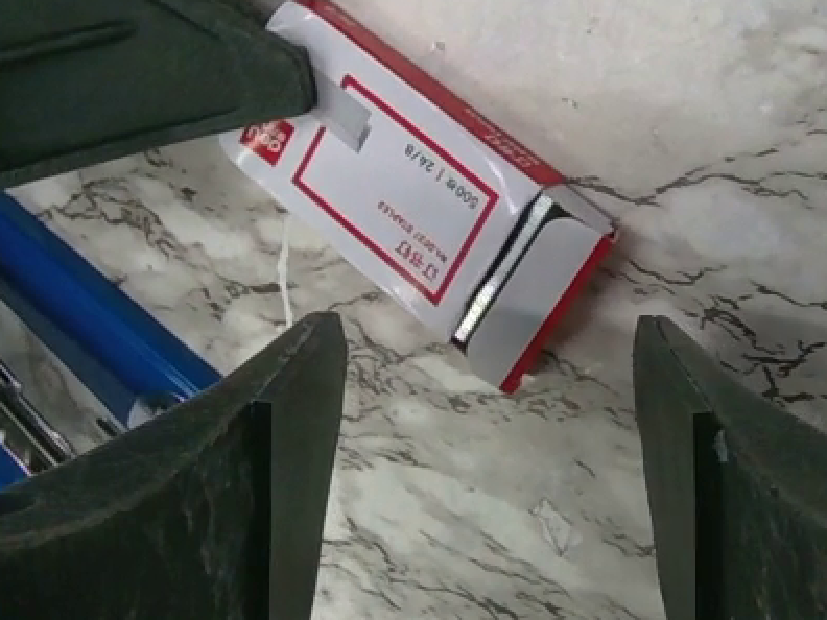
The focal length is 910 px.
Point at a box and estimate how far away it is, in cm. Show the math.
Position in the image: (450, 213)
Edge pixels: (347, 256), (473, 111)
Span in pixels = √((473 − 347)² + (256 − 111)²) = 192 px
Actual span ≈ 4.0 cm
Depth = focal length × actual span / span in pixels = 910 × 4.0 / 192 = 19.0 cm
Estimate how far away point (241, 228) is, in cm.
21.3
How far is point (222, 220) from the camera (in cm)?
21.5
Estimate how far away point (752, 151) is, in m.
0.158
